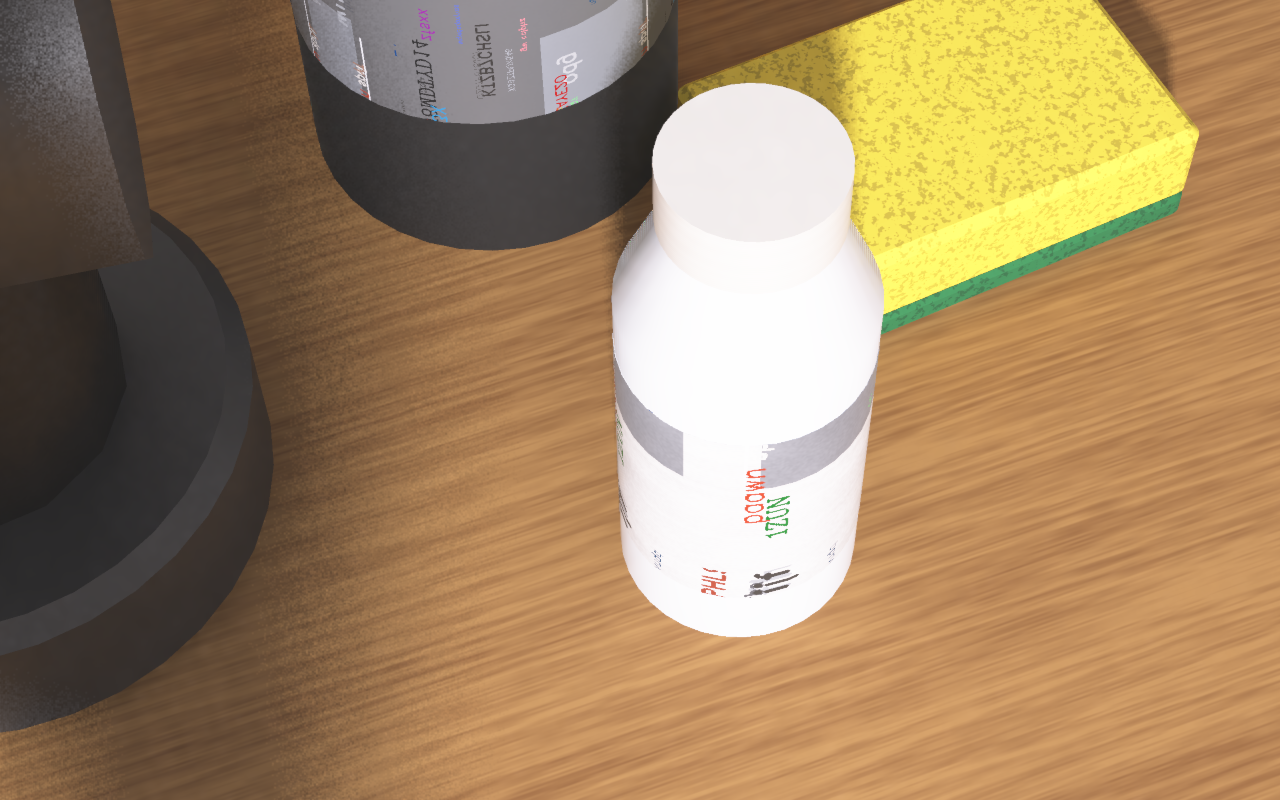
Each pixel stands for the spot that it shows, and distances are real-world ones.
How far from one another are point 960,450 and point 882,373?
0.074 ft

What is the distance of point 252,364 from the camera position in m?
0.440

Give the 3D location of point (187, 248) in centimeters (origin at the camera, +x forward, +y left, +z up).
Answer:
(44.8, 8.3, 2.8)

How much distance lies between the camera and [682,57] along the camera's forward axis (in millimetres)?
516

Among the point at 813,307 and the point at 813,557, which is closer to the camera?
the point at 813,307

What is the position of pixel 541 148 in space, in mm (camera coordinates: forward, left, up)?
(464, 19, 48)

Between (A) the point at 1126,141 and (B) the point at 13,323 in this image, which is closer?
(B) the point at 13,323

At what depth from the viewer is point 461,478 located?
1.508ft

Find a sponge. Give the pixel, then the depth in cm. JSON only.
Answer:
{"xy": [986, 137], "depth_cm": 47.0}

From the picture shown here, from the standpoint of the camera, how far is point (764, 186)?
0.357 metres

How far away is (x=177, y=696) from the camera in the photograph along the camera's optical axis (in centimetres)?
43.6

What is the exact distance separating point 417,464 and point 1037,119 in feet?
0.450

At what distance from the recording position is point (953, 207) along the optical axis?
46.1 cm

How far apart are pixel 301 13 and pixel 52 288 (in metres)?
0.095

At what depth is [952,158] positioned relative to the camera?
1.533ft

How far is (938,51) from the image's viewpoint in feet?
1.581

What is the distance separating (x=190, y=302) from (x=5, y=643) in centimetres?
7.2

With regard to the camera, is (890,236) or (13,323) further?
(890,236)
